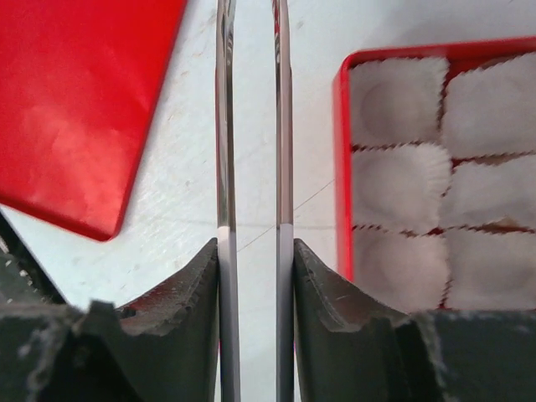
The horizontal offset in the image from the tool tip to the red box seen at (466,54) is 15.4 cm to the right.
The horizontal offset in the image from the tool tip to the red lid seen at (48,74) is 18.4 cm to the left.
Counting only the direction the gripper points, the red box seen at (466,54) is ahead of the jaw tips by 16.7 cm.
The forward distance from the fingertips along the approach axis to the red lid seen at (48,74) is 20.6 cm.
